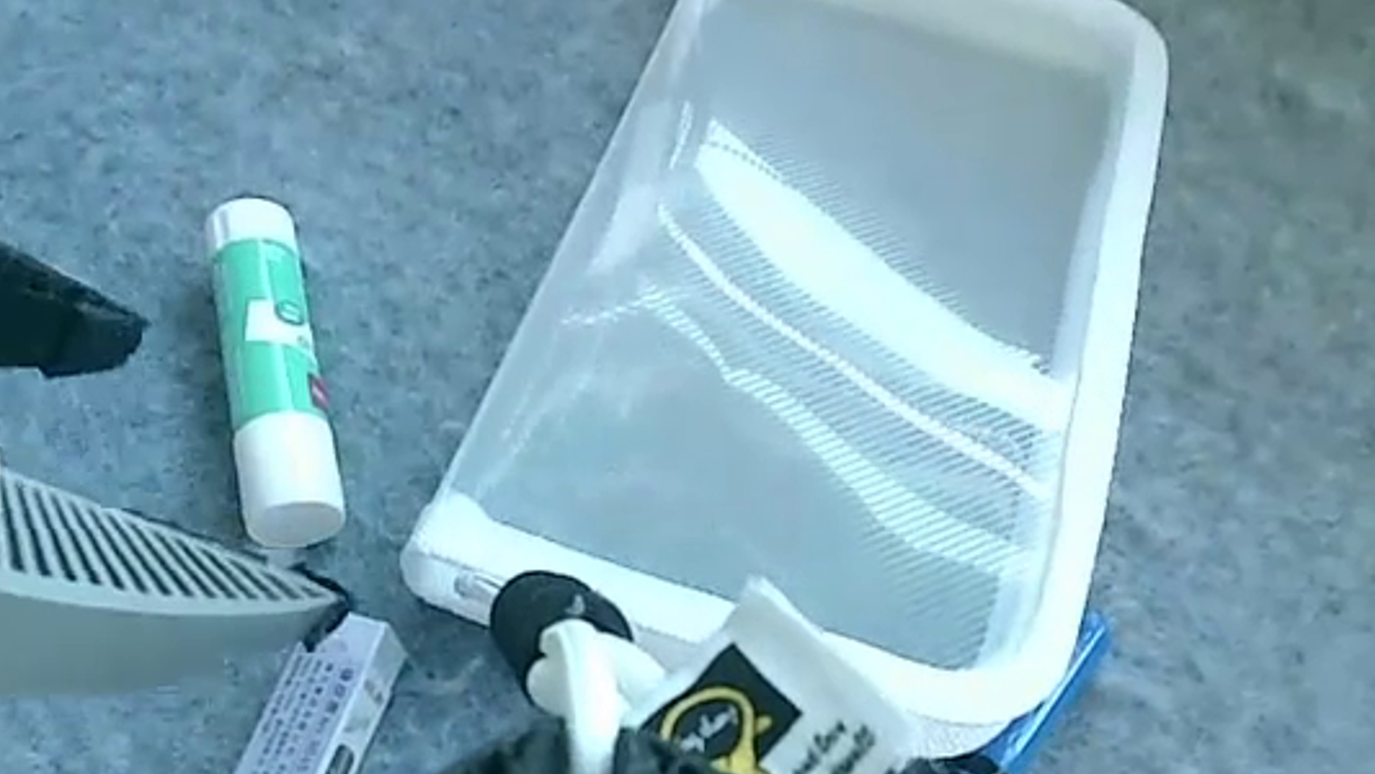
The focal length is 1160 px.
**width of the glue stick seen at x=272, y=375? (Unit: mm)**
19 mm

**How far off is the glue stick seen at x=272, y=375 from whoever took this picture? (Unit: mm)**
245 mm

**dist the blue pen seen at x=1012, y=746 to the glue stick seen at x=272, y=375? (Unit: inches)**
6.6 in

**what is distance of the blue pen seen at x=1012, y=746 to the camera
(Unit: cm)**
22.5 cm

